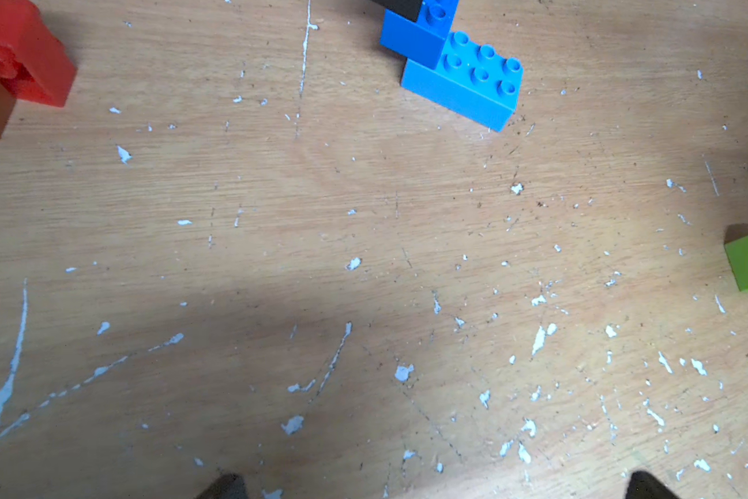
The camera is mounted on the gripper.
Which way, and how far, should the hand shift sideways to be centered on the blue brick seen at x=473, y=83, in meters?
0.025m to the right or so.
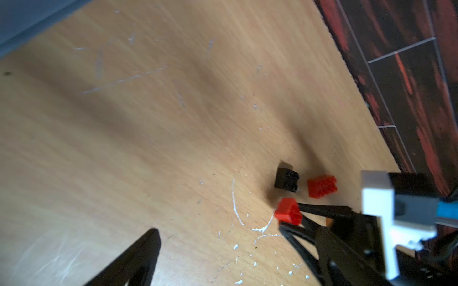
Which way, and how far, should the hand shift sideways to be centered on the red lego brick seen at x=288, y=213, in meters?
0.070m to the right or so.
